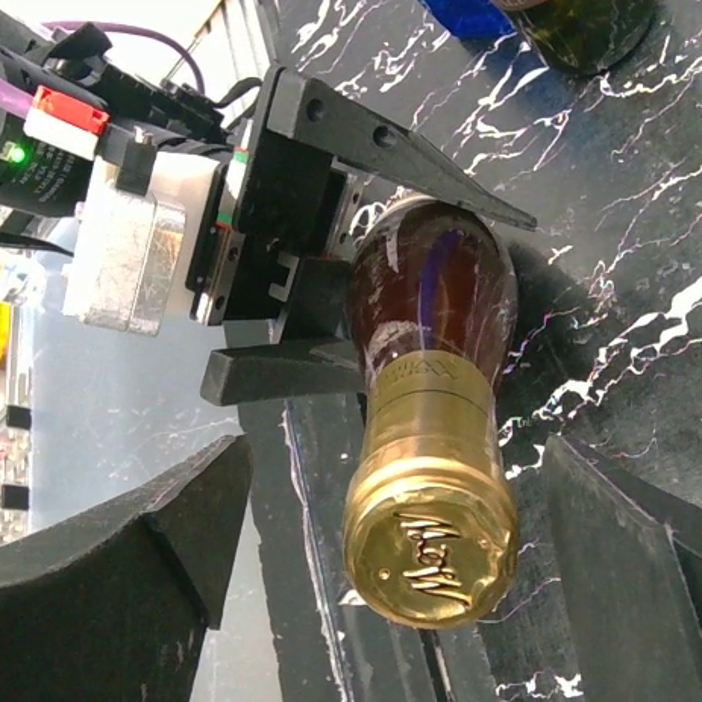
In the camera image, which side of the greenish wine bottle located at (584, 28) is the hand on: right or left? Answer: left
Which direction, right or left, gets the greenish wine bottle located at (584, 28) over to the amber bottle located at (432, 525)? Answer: left
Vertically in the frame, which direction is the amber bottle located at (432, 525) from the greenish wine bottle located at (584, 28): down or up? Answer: down
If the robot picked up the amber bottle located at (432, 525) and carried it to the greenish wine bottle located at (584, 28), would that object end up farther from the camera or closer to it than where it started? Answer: farther
